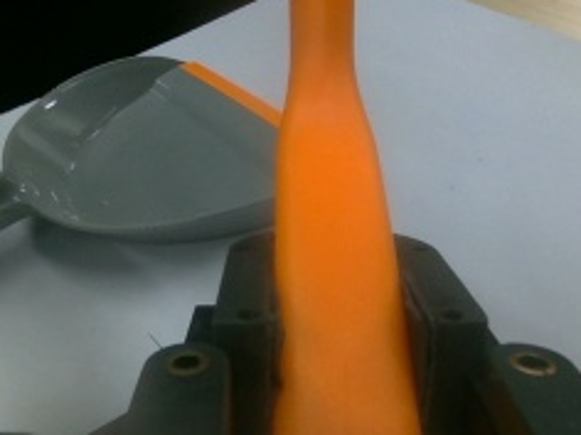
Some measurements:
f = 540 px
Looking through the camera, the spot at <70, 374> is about 8.5 in away.
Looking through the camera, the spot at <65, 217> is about 9.8 in away.
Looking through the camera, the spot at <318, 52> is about 3.9 in away.
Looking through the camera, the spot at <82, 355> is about 8.7 in away.
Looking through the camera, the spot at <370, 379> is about 3.1 in away.
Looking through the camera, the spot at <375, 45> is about 14.7 in away.
